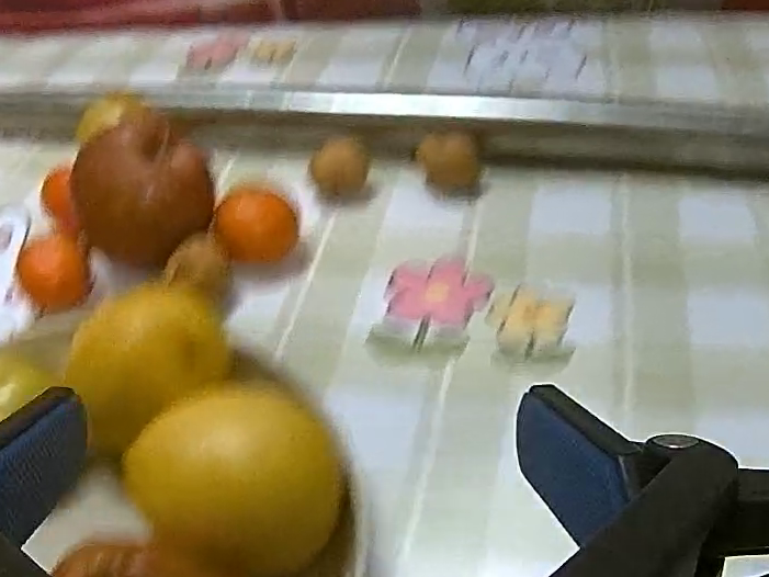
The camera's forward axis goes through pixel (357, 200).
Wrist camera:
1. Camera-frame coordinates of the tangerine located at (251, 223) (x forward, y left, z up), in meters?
(0.357, 0.023, -0.005)
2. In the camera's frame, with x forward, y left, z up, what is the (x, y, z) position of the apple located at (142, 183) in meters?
(0.349, 0.070, 0.012)
